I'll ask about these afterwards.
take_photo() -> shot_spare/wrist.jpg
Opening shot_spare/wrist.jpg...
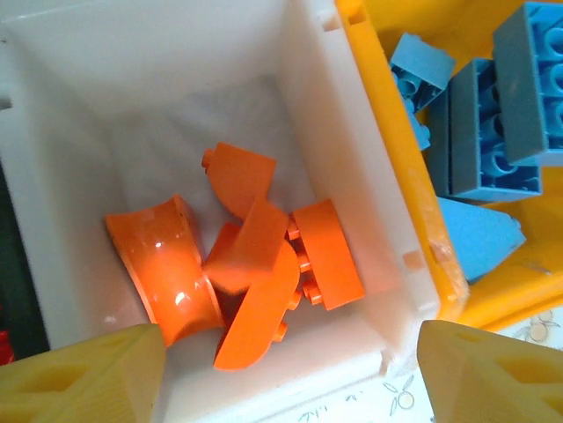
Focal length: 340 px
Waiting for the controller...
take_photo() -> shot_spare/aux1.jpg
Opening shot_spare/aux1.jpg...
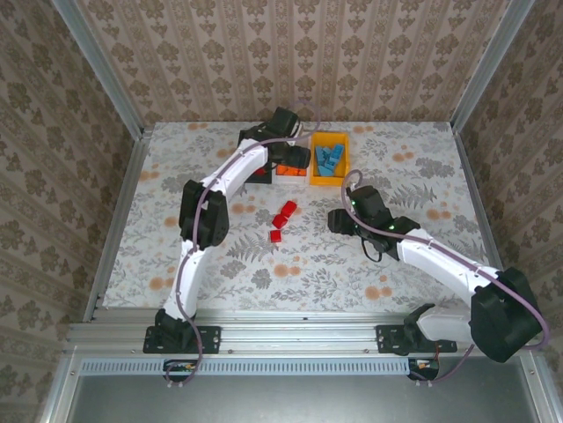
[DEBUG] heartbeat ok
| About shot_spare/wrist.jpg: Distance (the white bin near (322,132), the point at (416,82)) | 6.5 centimetres |
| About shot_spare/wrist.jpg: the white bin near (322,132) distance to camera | 15.3 centimetres |
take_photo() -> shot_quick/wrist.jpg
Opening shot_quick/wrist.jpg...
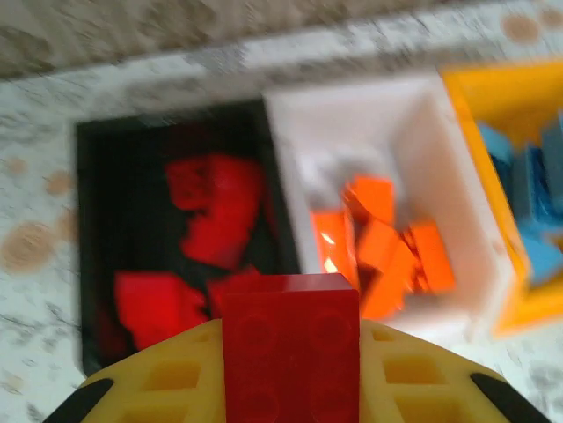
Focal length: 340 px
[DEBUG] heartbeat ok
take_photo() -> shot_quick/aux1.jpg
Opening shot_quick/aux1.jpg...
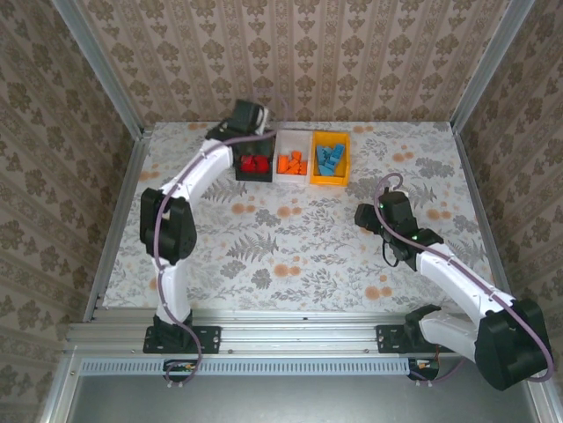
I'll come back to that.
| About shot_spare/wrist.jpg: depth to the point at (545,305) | 16.0 centimetres |
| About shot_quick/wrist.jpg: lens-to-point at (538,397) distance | 25.0 centimetres |
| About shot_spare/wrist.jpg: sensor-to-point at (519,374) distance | 7.1 centimetres |
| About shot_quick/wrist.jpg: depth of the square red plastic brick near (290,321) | 6.5 centimetres |
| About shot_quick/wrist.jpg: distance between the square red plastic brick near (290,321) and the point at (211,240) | 18.9 centimetres |
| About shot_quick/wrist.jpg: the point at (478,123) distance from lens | 27.5 centimetres |
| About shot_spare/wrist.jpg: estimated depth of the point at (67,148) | 12.5 centimetres |
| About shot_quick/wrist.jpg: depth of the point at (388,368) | 7.0 centimetres |
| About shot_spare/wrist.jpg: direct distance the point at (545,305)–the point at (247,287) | 14.0 centimetres |
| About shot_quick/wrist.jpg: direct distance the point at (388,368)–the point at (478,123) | 26.7 centimetres |
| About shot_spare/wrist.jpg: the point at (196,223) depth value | 17.8 centimetres |
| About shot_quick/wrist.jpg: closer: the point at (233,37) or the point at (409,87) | The point at (409,87) |
